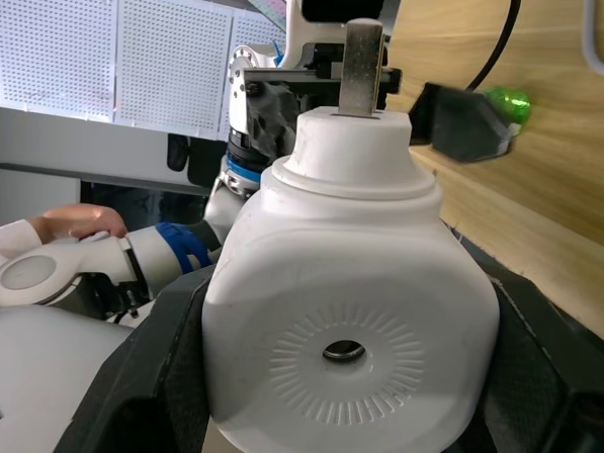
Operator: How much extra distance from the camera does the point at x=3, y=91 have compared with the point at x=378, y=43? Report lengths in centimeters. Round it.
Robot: About 115 cm
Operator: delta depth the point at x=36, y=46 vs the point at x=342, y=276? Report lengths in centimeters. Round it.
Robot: About 111 cm
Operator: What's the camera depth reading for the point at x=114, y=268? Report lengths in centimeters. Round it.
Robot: About 30 cm
